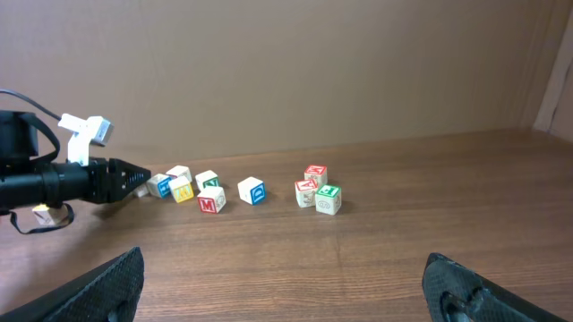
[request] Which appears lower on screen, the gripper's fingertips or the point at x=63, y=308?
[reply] the point at x=63, y=308
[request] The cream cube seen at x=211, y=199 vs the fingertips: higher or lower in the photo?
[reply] higher
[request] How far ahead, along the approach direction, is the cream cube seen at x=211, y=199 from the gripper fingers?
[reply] 30.4 cm
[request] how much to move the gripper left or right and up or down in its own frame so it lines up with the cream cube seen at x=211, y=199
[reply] 11.1 cm left, 16.6 cm down
